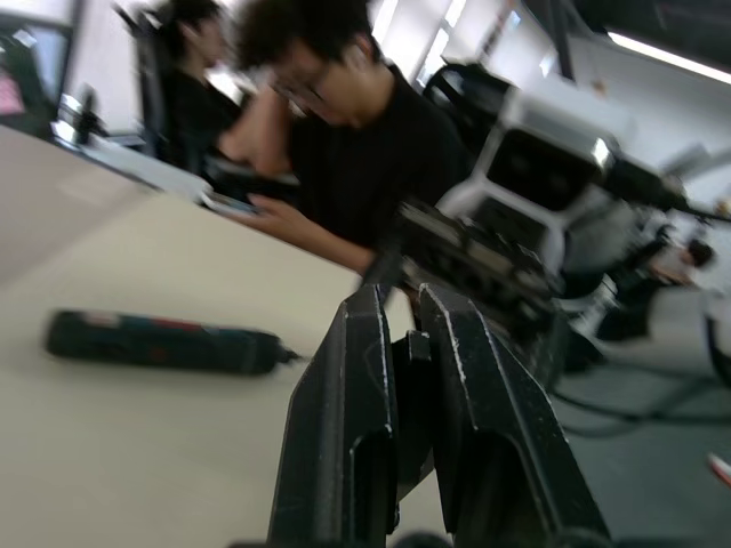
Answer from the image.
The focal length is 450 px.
Question: Depth of pixel <284, 214> from the viewer?
Answer: Along the camera's viewing axis, pixel <284, 214> is 85.2cm out.

Question: Distance from camera: which is greater, pixel <462, 240> or the person located at <355, 138>?
Answer: Between pixel <462, 240> and the person located at <355, 138>, the object deeper in the scene is the person located at <355, 138>.

Question: Give me the depth of pixel <440, 369>.
Answer: The range from the camera to pixel <440, 369> is 7.1cm.

Question: What's the as-the-crow-flies distance from pixel <266, 367> to the person located at <355, 138>?
Answer: The Euclidean distance from pixel <266, 367> to the person located at <355, 138> measures 65.1cm.

